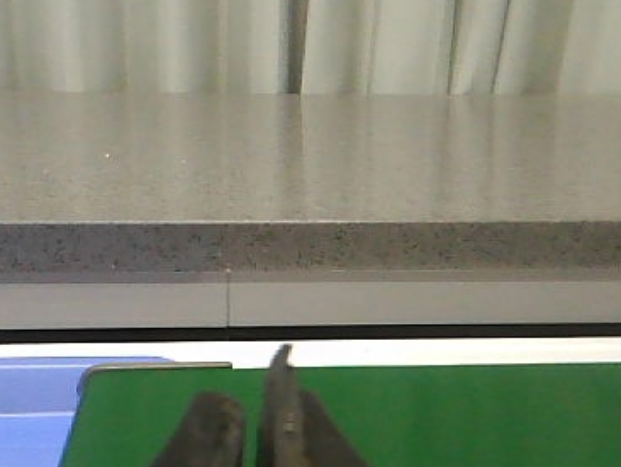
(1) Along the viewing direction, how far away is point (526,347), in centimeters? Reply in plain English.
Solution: 64.2 cm.
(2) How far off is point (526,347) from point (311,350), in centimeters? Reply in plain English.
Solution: roughly 16.4 cm
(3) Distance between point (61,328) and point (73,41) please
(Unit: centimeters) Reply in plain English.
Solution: Looks like 59.5 cm.
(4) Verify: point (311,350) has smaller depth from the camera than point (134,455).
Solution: No
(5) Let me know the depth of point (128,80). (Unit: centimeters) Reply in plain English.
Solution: That's 116.7 cm.
